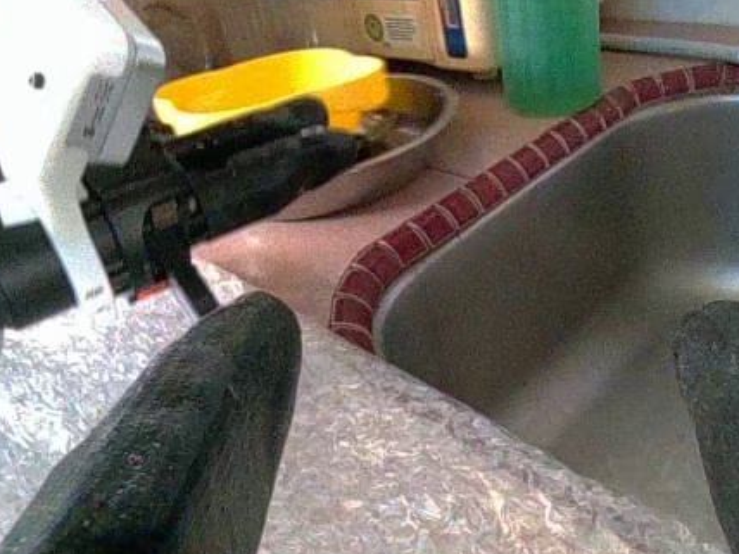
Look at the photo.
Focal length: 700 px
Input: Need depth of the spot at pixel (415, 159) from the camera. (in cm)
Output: About 36.2 centimetres
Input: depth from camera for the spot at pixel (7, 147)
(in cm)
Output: About 20.4 centimetres
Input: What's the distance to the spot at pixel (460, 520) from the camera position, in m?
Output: About 0.169 metres
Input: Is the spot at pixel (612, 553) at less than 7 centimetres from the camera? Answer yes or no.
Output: No
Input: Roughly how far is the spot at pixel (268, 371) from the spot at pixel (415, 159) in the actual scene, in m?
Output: About 0.285 metres
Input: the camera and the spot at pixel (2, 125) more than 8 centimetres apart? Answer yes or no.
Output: Yes
